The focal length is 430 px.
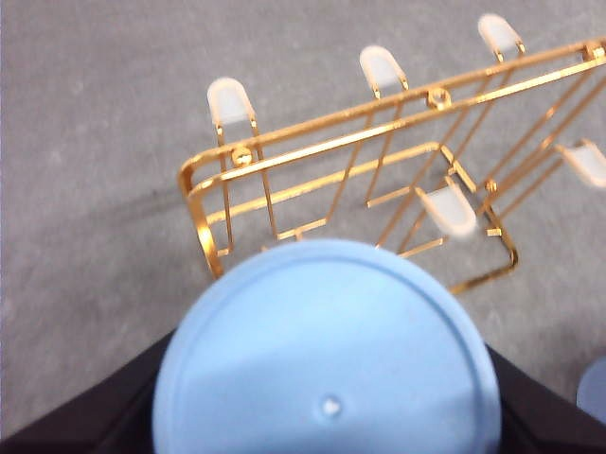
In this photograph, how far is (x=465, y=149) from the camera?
394 millimetres

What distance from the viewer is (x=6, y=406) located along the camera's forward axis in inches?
10.93

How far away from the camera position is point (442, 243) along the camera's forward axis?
1.154ft

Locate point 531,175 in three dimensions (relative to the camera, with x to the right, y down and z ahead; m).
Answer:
(0.194, -0.046, 0.388)

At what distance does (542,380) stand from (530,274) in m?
0.08

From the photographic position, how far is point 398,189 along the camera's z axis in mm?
369

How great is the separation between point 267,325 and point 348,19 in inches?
17.63

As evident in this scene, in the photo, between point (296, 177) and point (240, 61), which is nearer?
point (296, 177)

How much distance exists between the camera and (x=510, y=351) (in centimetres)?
31.9

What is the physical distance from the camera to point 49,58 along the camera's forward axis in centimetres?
40.3

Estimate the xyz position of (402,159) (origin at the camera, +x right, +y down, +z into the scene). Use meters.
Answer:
(0.078, -0.060, 0.383)

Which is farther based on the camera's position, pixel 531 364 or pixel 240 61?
pixel 240 61

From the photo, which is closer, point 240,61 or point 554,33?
point 240,61

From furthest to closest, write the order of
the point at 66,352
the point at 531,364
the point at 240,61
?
the point at 240,61 → the point at 531,364 → the point at 66,352

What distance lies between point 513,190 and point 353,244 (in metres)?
0.34

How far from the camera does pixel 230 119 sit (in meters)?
0.21

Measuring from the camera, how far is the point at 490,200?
0.36 m

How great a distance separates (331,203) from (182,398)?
291 millimetres

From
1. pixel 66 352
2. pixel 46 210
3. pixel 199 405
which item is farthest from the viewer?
pixel 46 210

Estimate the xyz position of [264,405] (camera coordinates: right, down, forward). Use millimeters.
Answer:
(-9, 31, 74)

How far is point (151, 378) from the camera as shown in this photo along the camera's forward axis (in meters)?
0.08

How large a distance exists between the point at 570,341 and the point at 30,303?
0.40 meters

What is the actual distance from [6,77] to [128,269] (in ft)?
0.75
